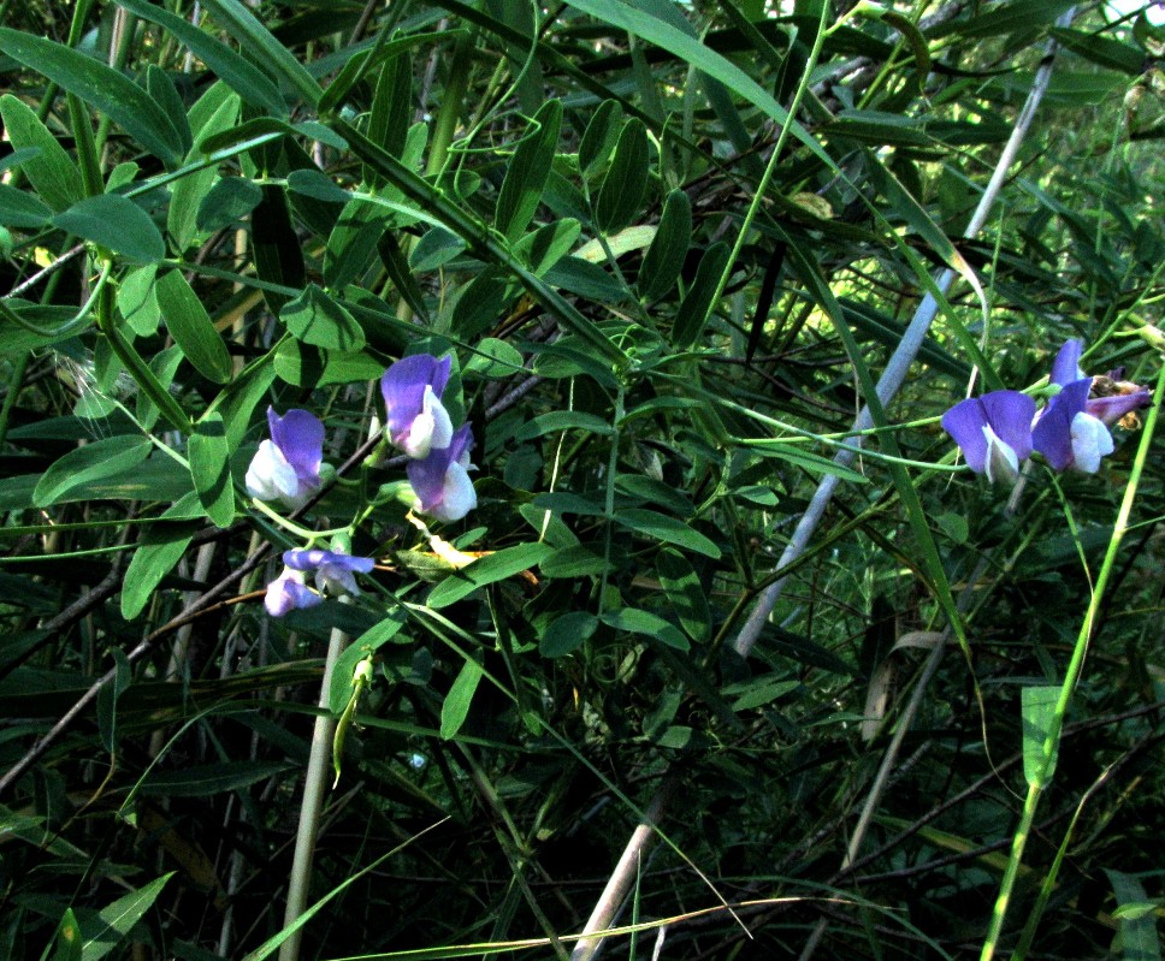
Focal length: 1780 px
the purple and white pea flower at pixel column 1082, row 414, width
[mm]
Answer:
about 13 mm
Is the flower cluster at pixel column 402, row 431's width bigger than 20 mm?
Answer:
yes
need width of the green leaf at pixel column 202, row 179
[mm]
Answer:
about 9 mm
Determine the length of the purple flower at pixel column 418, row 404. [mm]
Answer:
about 18 mm
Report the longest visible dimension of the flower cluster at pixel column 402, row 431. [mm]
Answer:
about 53 mm
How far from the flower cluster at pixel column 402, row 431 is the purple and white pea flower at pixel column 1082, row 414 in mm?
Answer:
about 126 mm
